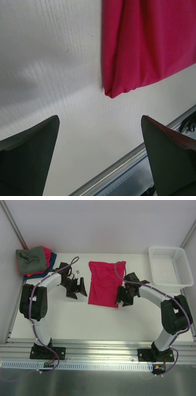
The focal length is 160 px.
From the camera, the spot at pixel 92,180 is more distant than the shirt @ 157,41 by 193 mm.
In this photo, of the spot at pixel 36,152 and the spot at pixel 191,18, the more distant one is the spot at pixel 191,18.
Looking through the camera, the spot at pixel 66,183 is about 302 mm away.
